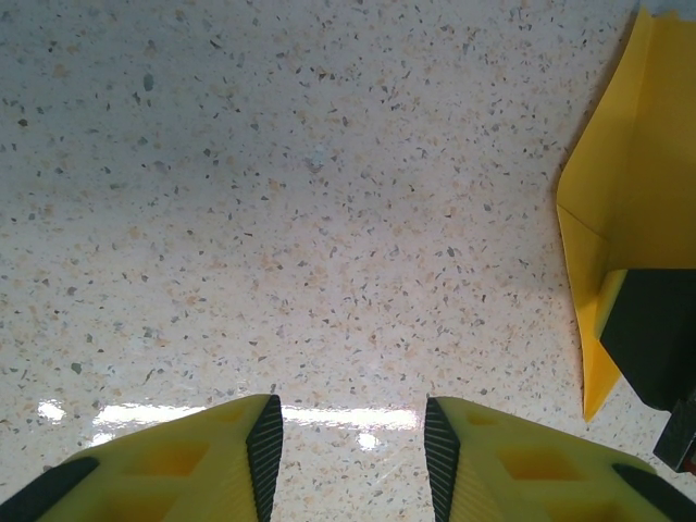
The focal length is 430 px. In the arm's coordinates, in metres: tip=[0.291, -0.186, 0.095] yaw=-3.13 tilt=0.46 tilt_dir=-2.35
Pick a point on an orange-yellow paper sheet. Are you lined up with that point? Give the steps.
Orange-yellow paper sheet: pixel (626, 187)
Going straight down, the gripper lands at: (286, 313)
Gap right in the image ~ 0.175 m
Gap up in the image ~ 0.052 m
Image right, in the arm's axes = (cos(yaw), sin(yaw)) = (cos(-3.13), sin(-3.13)) = (-1.000, -0.012)
Image up, in the arm's axes = (-sin(yaw), cos(yaw)) = (0.012, -1.000)
Move = gap right * image right + gap up * image up = 0.175 * (-1.000, -0.012) + 0.052 * (0.012, -1.000) = (-0.174, -0.054) m
Goal = tip + move = (0.291, -0.186) + (-0.174, -0.054) = (0.117, -0.240) m
Length of the move = sqrt((-0.174)**2 + (-0.054)**2) = 0.182 m
Lined up (within 0.02 m)? 0.182 >= 0.02, so no
